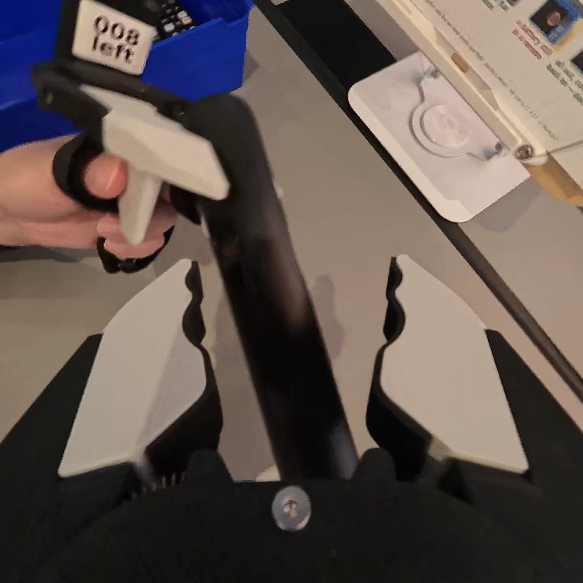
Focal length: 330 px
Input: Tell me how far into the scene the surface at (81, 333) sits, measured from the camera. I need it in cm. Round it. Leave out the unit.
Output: 32
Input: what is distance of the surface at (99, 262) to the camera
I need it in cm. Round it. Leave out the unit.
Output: 34
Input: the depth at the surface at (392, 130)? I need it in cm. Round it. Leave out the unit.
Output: 41
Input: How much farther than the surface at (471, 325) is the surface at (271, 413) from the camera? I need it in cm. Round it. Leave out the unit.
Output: 4
